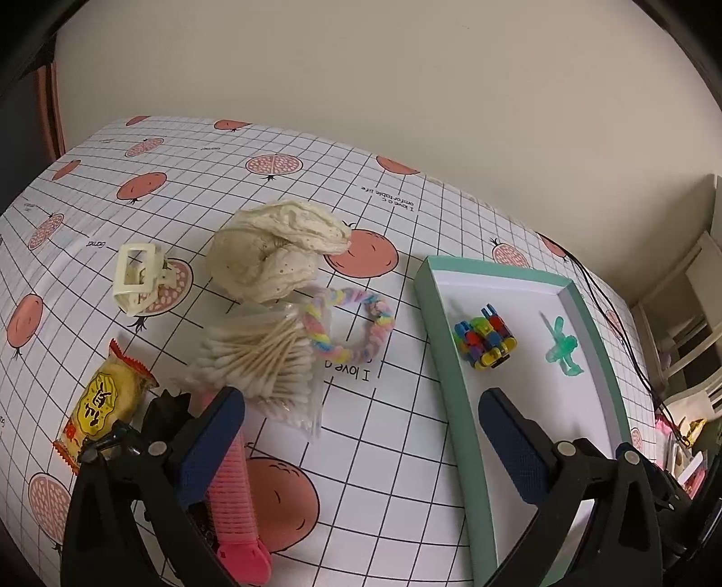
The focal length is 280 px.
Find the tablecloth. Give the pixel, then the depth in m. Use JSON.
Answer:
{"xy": [397, 434], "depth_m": 0.167}

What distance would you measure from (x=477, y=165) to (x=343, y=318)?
14.29 inches

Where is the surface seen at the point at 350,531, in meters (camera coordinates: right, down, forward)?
(-0.005, 0.128, 0.122)

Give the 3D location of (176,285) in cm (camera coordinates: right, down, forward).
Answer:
(-13.3, -1.7, 17.0)

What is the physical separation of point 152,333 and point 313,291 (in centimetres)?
12.4

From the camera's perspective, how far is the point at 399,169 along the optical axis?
378 mm

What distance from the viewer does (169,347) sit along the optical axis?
146mm

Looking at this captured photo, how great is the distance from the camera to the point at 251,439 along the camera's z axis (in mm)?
136

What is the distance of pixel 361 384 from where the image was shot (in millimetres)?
179

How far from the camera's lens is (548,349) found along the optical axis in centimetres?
23.8

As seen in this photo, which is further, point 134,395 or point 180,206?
point 180,206

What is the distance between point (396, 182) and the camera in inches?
13.80

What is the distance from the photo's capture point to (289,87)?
0.293 m

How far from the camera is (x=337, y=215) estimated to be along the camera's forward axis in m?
0.270

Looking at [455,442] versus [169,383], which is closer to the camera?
[169,383]

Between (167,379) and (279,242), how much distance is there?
0.119 m

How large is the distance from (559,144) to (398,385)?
45.8 cm

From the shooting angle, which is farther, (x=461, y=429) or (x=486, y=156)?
(x=486, y=156)
